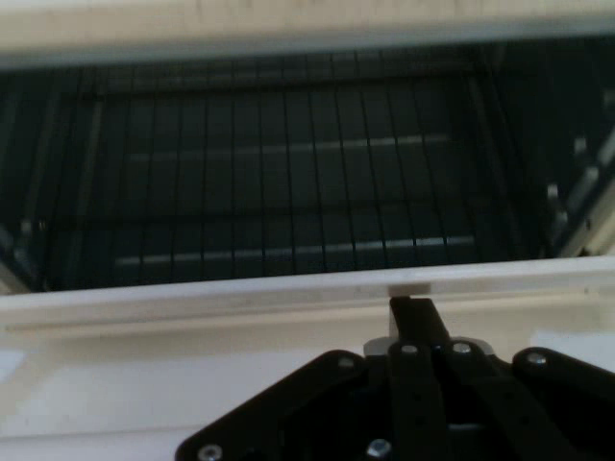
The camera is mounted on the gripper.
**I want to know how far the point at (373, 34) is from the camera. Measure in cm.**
21.0 cm.

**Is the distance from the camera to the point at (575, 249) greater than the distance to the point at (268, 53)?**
Yes.

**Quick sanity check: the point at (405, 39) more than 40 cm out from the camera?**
No.

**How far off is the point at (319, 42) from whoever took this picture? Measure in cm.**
21.2 cm.

